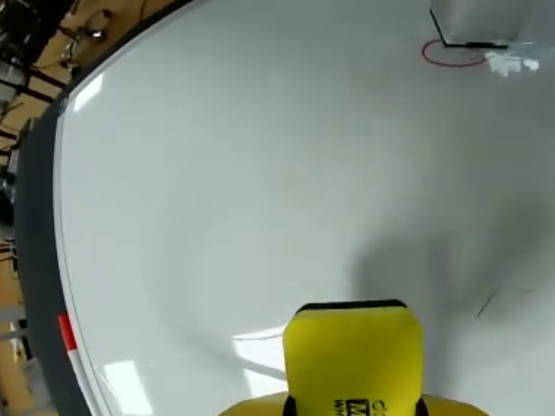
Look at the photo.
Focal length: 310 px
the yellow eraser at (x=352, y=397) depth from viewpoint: 0.085 m
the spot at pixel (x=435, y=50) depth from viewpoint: 0.167 m
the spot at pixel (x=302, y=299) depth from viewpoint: 0.172 m
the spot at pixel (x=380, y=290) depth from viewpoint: 0.158 m
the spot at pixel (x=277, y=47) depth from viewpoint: 0.205 m
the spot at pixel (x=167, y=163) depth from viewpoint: 0.220 m
